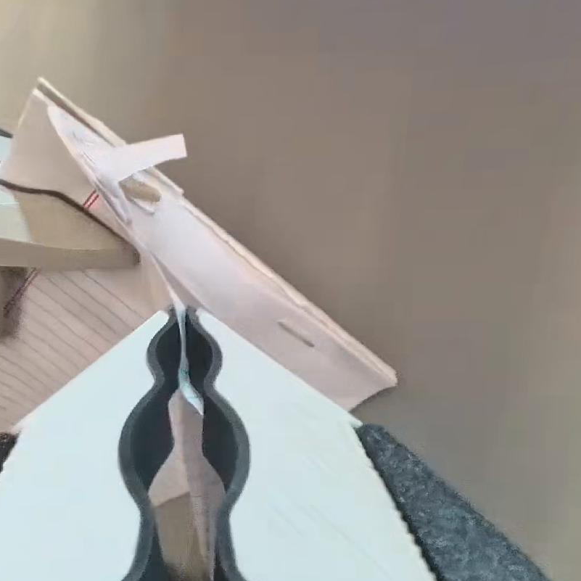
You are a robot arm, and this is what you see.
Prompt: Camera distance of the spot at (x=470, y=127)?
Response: 18.6 cm.

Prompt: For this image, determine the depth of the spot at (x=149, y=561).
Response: 6.8 cm, roughly.

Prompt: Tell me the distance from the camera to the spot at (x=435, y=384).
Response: I'd say 18.2 cm.

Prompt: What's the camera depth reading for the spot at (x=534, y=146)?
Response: Somewhere near 17.6 cm.

